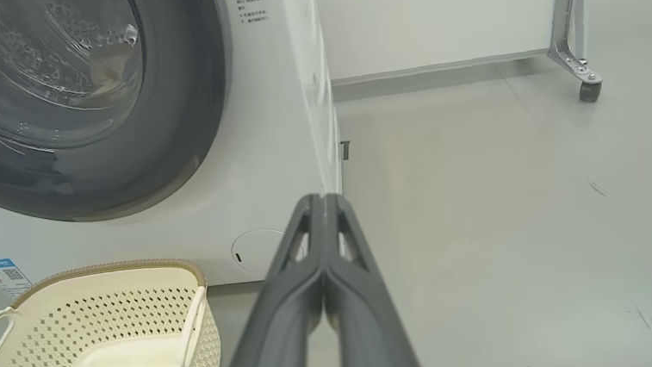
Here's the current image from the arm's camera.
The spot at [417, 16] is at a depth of 1056 mm.
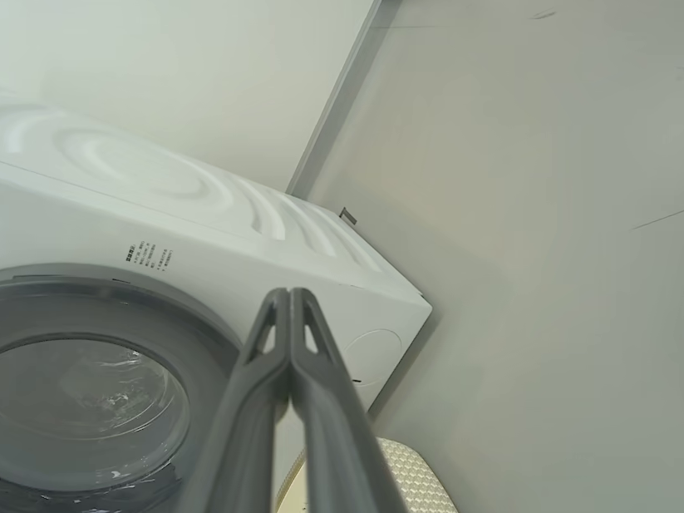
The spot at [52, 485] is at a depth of 511 mm.
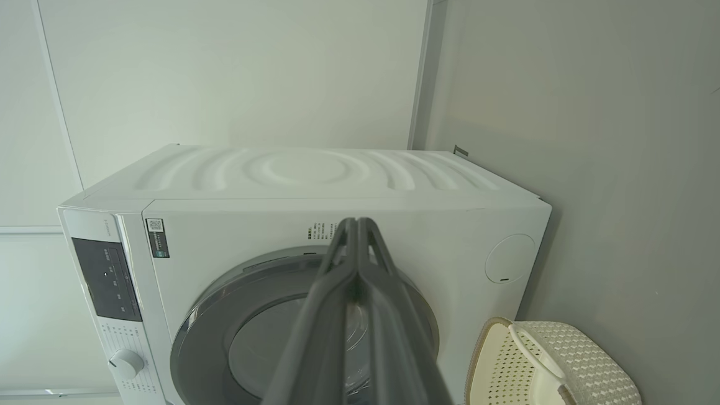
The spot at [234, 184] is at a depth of 545 mm.
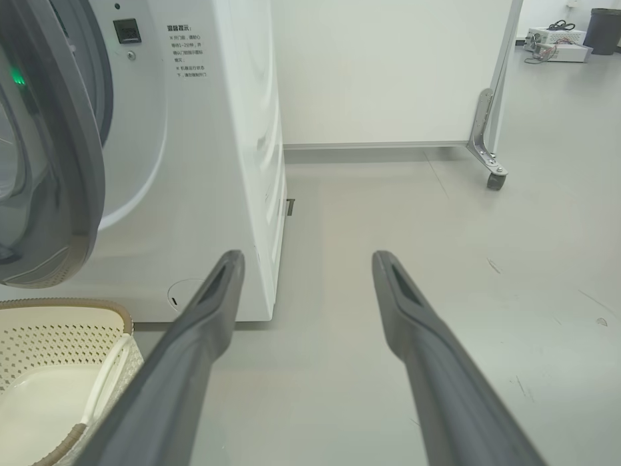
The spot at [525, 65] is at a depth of 2340 mm.
